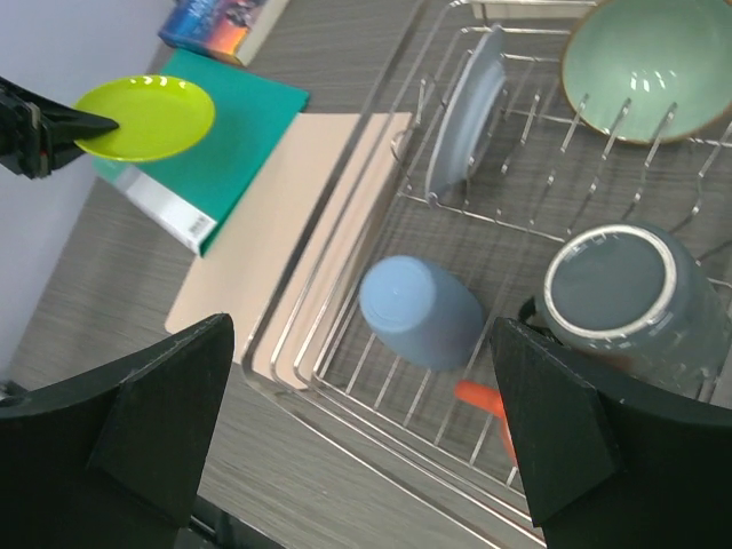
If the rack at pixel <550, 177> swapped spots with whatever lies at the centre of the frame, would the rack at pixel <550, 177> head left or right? left
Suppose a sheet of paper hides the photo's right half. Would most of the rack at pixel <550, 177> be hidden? yes
